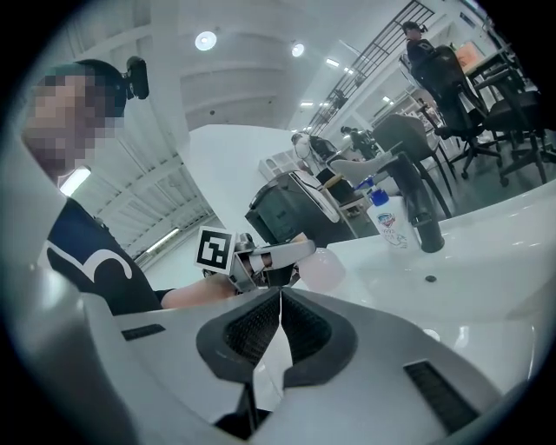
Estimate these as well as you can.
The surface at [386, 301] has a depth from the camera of 17 centimetres.
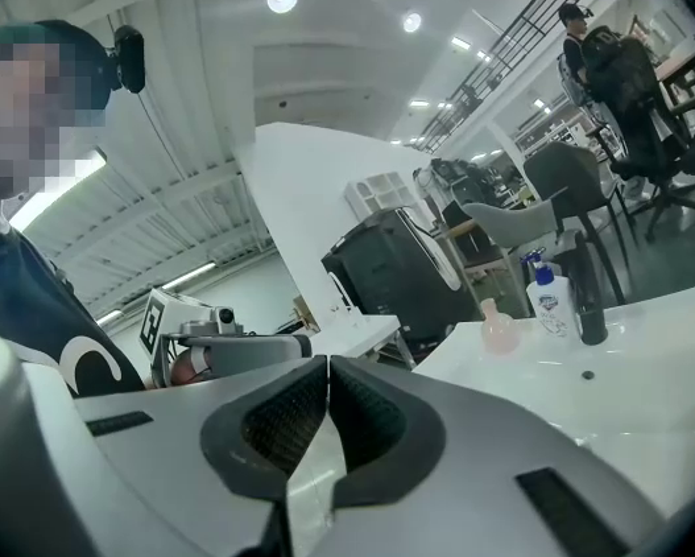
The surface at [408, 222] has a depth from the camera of 142 centimetres.
